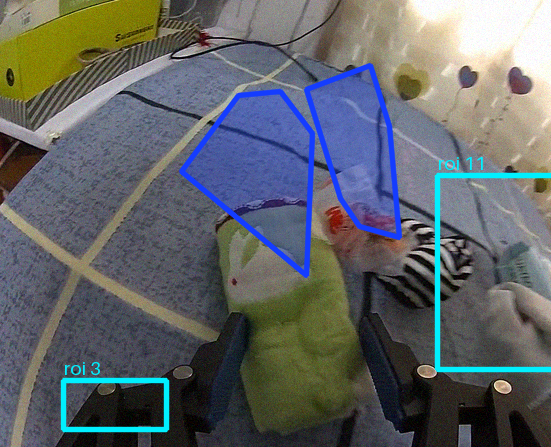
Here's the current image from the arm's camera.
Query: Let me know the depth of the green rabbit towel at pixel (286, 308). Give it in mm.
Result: Roughly 112 mm.
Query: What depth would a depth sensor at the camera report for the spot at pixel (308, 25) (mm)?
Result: The spot at pixel (308, 25) sits about 465 mm away.
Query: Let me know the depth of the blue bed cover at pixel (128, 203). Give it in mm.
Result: Its depth is about 154 mm.
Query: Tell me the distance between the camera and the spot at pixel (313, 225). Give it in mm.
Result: It's about 135 mm away.
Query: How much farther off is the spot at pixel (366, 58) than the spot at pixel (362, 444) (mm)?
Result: By about 314 mm.
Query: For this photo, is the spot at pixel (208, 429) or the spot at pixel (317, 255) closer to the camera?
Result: The closer one is the spot at pixel (208, 429).
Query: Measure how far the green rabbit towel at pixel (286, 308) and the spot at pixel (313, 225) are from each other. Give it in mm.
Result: 44 mm
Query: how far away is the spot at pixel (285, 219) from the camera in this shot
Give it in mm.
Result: Somewhere near 134 mm.
